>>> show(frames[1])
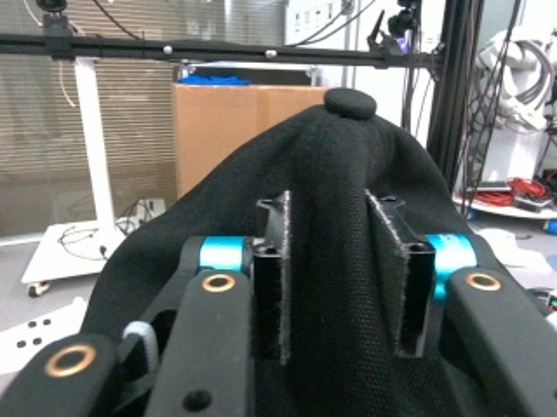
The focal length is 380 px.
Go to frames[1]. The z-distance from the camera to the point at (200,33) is 2.09m.
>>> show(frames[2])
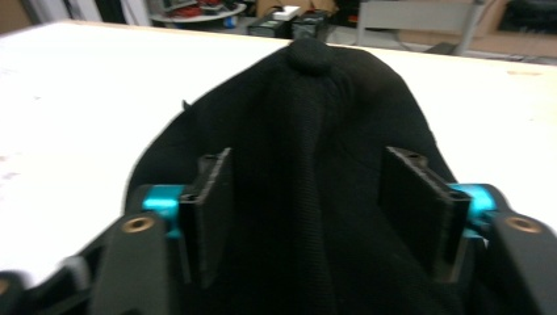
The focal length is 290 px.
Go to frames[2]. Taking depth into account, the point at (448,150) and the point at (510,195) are 0.05m apart.
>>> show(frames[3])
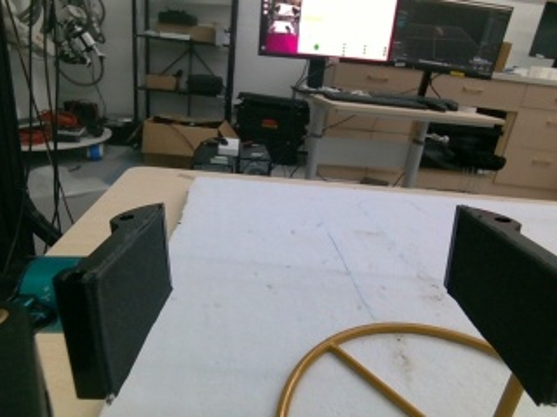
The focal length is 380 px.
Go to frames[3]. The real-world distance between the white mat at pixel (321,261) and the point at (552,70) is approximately 3.33m.
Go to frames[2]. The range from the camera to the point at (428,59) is 0.38m.
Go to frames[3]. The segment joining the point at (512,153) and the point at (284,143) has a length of 1.68m.
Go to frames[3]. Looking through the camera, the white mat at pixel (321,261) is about 0.29m away.
